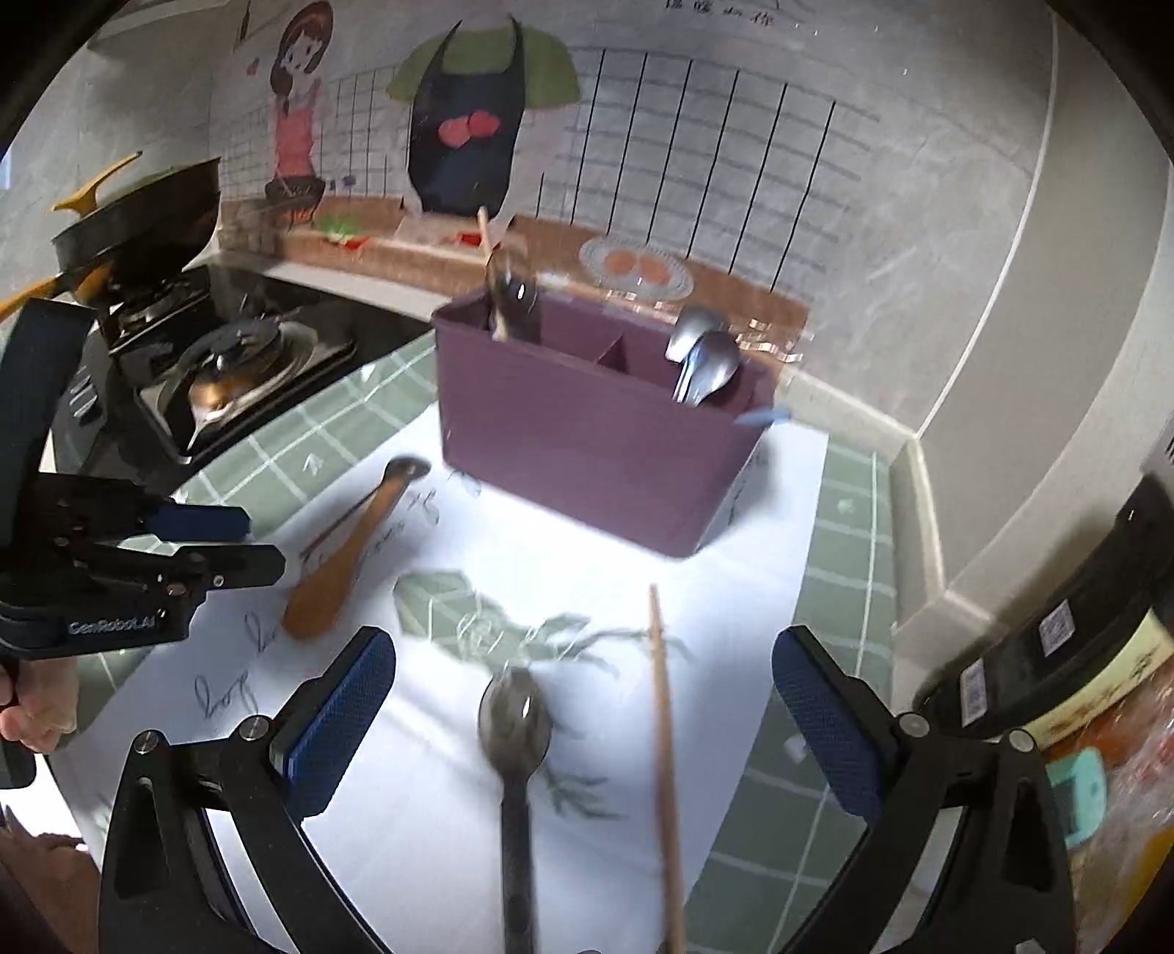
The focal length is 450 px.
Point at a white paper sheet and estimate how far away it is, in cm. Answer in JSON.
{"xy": [405, 836], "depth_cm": 14.1}
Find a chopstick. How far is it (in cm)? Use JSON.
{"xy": [666, 773], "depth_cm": 18.2}
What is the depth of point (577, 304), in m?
0.27
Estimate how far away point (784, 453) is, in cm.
35.9
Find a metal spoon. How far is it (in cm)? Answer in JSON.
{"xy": [711, 362], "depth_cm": 24.4}
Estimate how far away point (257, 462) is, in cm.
25.6
